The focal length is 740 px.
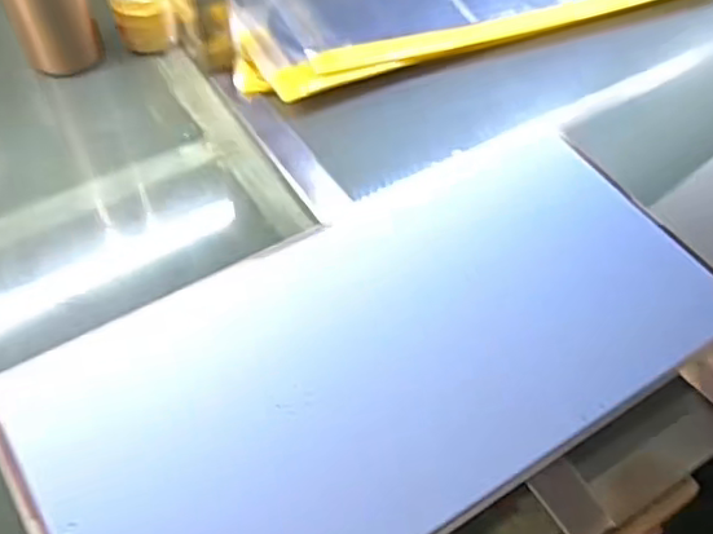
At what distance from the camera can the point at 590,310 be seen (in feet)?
1.729

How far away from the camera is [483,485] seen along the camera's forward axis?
45.0 centimetres

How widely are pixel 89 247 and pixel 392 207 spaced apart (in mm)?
229

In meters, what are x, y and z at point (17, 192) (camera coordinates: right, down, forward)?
(-0.340, -0.074, 0.789)

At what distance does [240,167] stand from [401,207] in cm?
13.6

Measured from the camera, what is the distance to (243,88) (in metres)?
0.672

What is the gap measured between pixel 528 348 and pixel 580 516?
0.409 ft

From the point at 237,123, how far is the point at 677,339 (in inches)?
15.62

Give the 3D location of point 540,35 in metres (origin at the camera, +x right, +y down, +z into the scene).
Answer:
(0.186, -0.228, 0.738)

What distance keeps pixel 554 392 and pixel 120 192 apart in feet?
1.183

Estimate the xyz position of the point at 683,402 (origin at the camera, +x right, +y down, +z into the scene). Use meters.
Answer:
(0.223, 0.092, 0.485)

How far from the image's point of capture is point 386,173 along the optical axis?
25.97 inches

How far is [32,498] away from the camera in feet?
1.464

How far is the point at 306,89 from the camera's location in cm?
66.2

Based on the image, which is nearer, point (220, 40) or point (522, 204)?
point (522, 204)

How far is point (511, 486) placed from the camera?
1.462ft

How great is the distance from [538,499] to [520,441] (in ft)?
0.126

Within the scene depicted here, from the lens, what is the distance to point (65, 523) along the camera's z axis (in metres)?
0.439

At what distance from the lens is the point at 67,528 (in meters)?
0.437
